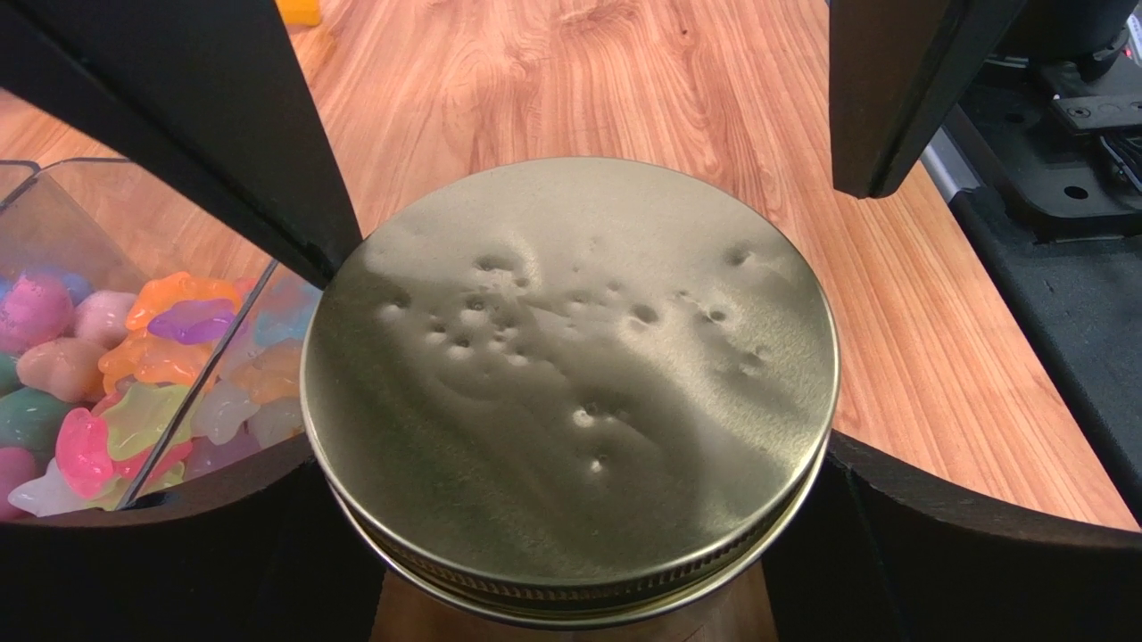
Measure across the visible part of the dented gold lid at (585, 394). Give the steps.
True size ≈ 7.6 cm
Edge pixels: (304, 348), (828, 434)
Size in pixels = √((828 − 304)² + (434 − 348)²) = 531 px
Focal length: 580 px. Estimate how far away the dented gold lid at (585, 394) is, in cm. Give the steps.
Distance from the camera = focal length × true size ÷ size in pixels = 580 × 7.6 ÷ 531 = 8.3 cm
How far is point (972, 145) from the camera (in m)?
0.203
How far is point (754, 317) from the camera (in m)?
0.087
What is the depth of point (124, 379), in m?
0.152
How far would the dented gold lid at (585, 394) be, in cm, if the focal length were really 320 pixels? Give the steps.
Distance from the camera = focal length × true size ÷ size in pixels = 320 × 7.6 ÷ 531 = 4.6 cm
